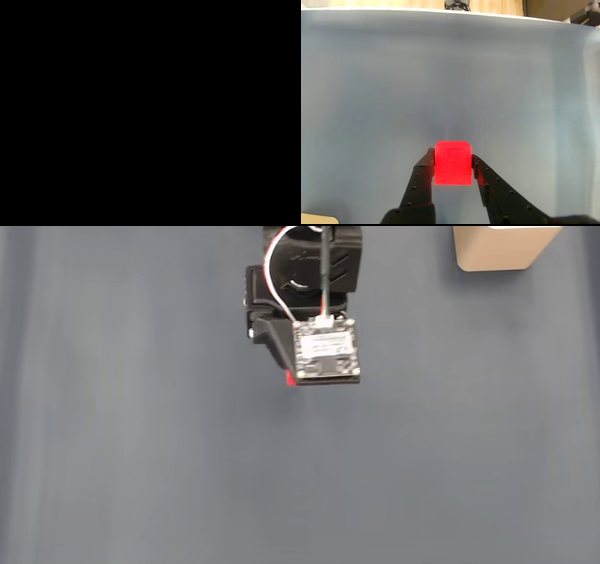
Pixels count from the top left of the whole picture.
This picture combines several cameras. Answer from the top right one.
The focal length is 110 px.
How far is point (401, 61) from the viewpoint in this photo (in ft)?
0.621

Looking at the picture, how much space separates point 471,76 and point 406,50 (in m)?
0.117

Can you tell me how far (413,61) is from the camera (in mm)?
191

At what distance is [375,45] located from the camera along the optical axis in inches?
7.40

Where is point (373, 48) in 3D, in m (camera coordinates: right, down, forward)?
(-0.120, -0.104, 0.187)

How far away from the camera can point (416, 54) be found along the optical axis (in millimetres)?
192

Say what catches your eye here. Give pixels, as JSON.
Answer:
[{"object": "red cube", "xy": [453, 163]}]

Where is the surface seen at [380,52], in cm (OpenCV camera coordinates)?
(-10.9, -9.8, 18.8)

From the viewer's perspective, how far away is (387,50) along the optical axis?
189 mm

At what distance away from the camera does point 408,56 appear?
19.1cm

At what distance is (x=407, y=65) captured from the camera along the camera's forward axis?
190mm

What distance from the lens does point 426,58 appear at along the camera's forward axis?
0.193m
